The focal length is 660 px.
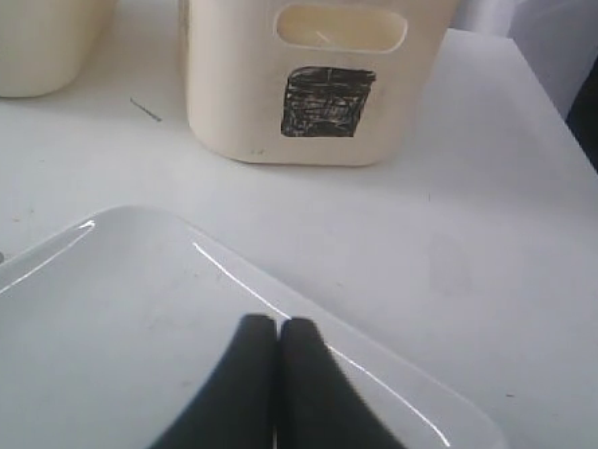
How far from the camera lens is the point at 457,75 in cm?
59.9

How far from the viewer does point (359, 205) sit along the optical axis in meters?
0.415

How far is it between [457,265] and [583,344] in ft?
0.246

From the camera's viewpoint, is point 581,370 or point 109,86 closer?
point 581,370

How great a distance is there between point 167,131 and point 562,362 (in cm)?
27.6

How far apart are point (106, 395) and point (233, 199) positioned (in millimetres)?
152

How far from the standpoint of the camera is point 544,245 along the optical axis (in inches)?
16.34

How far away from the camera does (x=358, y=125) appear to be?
0.412 metres

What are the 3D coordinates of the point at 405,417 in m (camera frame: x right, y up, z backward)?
(0.046, -0.083, -0.293)

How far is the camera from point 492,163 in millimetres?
485

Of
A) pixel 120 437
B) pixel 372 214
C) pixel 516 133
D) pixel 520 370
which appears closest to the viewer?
pixel 120 437

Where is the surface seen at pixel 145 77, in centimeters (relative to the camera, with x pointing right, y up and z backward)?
(-11.7, 11.2, -49.8)

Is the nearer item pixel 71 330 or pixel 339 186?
pixel 71 330

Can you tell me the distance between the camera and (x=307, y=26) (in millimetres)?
566

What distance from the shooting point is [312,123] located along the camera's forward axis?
0.404 m

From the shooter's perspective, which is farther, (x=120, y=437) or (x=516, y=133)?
(x=516, y=133)

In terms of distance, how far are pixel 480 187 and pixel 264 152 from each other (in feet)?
0.497

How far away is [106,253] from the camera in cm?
34.1

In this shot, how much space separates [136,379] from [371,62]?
0.695 feet

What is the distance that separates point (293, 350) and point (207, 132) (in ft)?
1.078

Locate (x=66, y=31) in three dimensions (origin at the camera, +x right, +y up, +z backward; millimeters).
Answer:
(-150, 125, -420)

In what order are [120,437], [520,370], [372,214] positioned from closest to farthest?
[120,437]
[520,370]
[372,214]

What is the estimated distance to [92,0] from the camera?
1.480 ft
